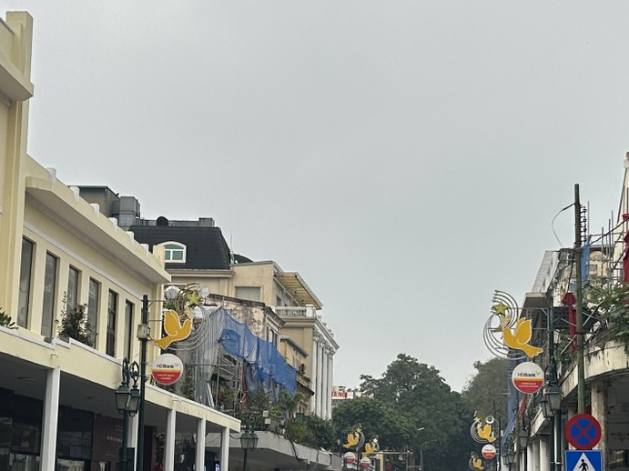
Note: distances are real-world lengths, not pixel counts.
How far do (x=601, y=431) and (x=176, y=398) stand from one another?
15191 mm

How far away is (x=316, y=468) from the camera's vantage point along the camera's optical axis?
78.8 metres

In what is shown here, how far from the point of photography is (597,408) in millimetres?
25223

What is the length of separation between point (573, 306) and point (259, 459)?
107 ft

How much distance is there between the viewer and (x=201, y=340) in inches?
1779

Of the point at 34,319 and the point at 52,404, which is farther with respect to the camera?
the point at 34,319

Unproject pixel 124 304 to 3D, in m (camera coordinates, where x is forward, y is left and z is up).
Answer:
(38.58, 6.08, -2.22)

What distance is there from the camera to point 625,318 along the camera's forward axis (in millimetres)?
22592

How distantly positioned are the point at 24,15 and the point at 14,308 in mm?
6916

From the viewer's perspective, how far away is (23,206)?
1117 inches

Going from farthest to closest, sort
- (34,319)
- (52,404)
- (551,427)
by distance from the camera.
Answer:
(551,427)
(34,319)
(52,404)

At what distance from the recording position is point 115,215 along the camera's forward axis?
77666 mm

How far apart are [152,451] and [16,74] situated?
21.2m

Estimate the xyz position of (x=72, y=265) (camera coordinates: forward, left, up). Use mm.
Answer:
(33082, 6623, -854)

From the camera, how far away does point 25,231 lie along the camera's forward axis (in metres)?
29.4

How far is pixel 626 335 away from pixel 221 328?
29174mm

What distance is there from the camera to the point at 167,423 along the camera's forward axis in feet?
114

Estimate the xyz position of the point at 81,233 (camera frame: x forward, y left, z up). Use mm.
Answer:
(33300, 6409, 44)

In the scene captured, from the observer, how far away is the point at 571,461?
78.8ft

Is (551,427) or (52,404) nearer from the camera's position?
(52,404)

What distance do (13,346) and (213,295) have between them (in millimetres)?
51223

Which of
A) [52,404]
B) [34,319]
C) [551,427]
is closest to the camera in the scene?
[52,404]
